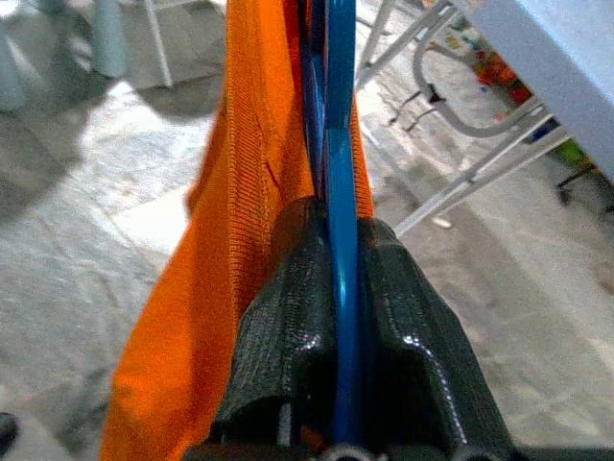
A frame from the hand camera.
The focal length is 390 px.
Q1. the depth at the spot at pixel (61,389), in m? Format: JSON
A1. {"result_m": 0.672}

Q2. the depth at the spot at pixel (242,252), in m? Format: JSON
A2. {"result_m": 0.088}

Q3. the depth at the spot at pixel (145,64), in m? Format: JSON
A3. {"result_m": 1.067}

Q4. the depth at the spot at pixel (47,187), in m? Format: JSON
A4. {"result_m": 0.828}

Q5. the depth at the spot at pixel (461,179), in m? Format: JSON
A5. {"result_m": 0.871}

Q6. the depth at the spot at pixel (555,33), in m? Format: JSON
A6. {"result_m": 0.376}

